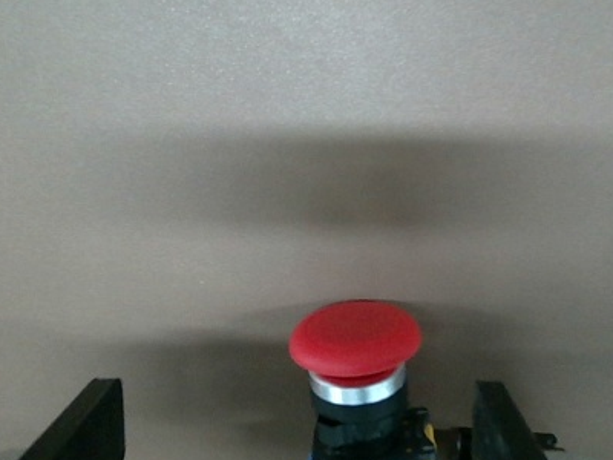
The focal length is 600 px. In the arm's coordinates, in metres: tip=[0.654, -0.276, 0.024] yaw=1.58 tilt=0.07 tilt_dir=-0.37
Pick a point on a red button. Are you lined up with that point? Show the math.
Red button: at (351, 342)
Going straight down, the gripper lands at: (301, 385)
Gap right in the image ≈ 0.015 m
Gap up in the image ≈ 0.012 m
Image right, in the arm's axes = (cos(yaw), sin(yaw)) = (cos(1.58), sin(1.58)) = (-0.009, 1.000)
Image up, in the arm's axes = (-sin(yaw), cos(yaw)) = (-1.000, -0.009)
Move = gap right × image right + gap up × image up = 0.015 × (-0.009, 1.000) + 0.012 × (-1.000, -0.009) = (-0.012, 0.015) m
Goal = tip + move = (0.654, -0.276) + (-0.012, 0.015) = (0.642, -0.261) m
Distance to move = √((-0.012)² + 0.015²) = 0.019 m
Lined up (within 0.02 m)? 0.019 < 0.02, so yes
